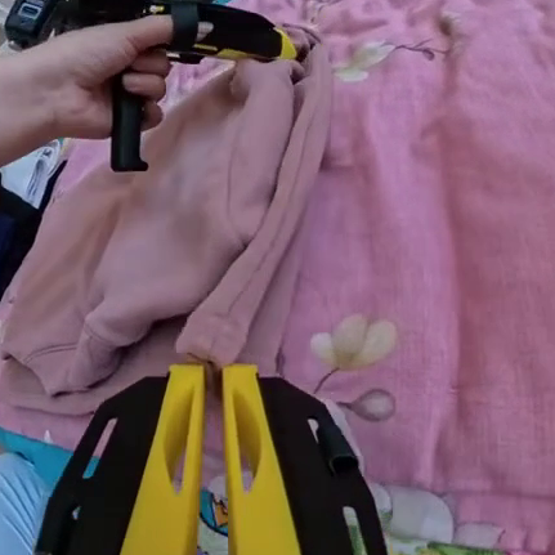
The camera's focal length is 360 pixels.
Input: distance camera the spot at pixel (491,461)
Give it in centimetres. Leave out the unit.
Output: 10.2
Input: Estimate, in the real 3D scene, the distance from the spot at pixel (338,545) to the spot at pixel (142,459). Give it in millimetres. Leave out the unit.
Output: 47
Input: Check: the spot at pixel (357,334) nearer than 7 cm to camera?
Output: nope
